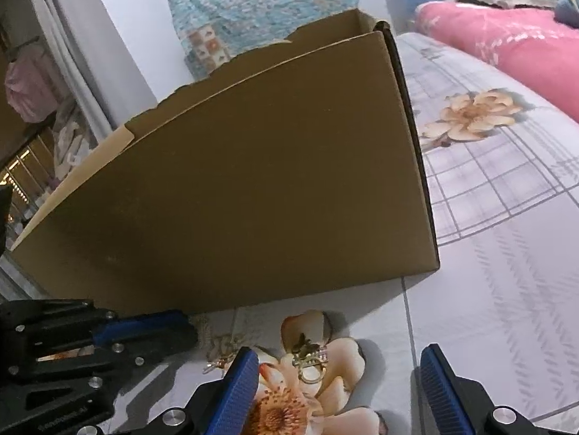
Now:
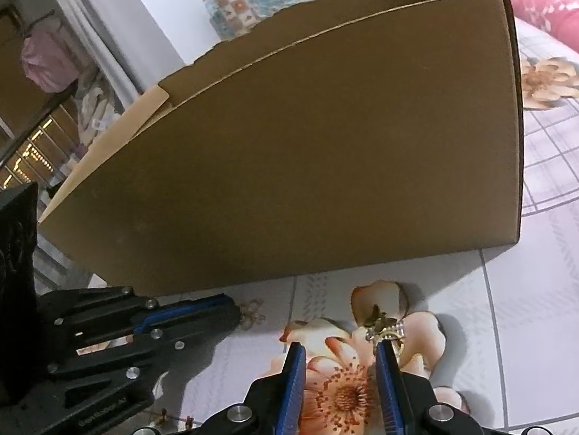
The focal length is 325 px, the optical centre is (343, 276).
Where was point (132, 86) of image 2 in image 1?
[107, 122]
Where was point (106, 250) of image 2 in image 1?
[70, 281]
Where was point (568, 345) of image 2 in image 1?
[488, 363]
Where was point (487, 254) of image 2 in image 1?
[408, 281]
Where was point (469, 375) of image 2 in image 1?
[388, 395]
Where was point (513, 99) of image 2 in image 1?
[406, 130]
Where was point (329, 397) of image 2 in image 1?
[259, 418]
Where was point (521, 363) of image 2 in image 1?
hidden
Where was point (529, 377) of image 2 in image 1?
hidden
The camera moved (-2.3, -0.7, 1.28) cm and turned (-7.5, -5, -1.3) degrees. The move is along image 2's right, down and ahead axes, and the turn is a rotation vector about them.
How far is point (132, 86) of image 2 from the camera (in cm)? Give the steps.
In image 1: (107, 122)
Lens distortion: too large to triangulate
Estimated depth ≈ 130.8 cm
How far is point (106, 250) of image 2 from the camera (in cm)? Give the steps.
In image 1: (70, 281)
Lens distortion: too large to triangulate
Estimated depth ≈ 18.0 cm
